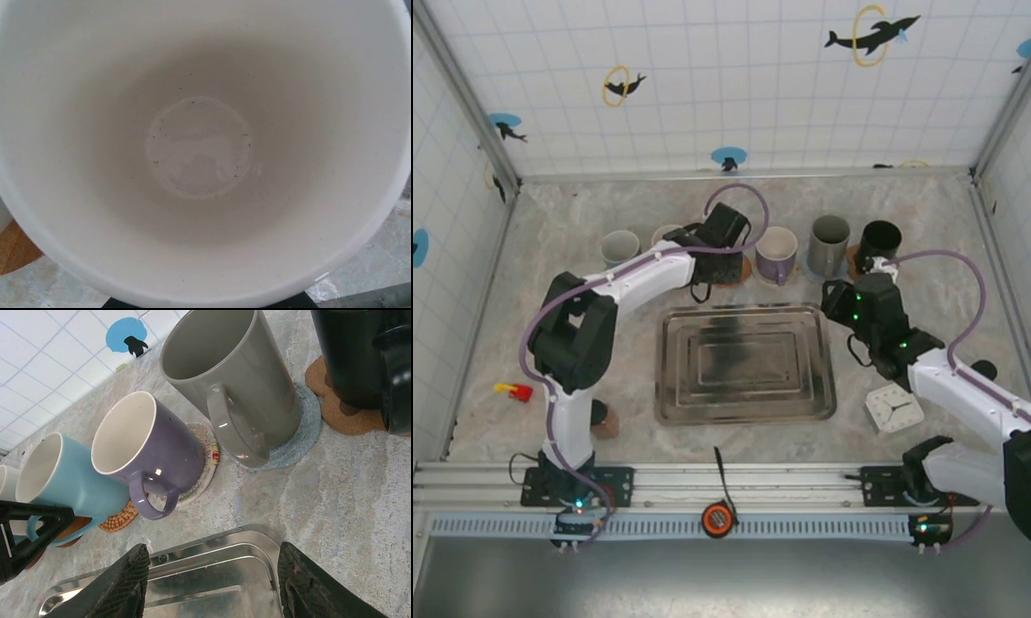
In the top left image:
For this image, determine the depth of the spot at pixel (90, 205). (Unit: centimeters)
7.5 cm.
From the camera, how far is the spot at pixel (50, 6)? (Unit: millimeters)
71 mm.
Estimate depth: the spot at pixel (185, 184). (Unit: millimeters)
146 mm.
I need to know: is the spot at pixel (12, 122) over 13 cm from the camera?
No.
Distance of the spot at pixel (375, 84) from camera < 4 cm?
No.
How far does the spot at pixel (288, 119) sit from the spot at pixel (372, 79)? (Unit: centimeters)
4.2 cm.
